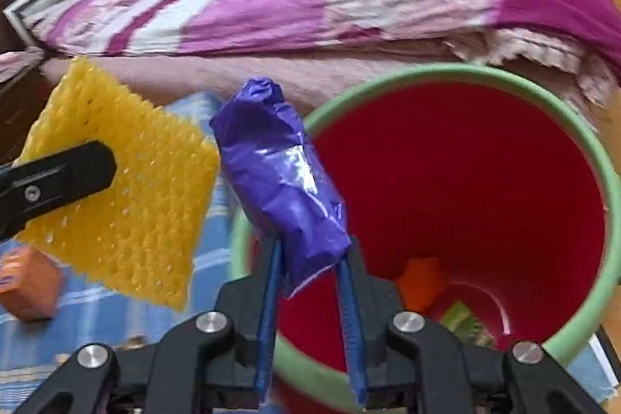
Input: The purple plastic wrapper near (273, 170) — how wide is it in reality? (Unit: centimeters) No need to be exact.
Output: Approximately 3 centimeters.
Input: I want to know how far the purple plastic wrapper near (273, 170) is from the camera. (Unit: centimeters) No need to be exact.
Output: Approximately 13 centimeters.
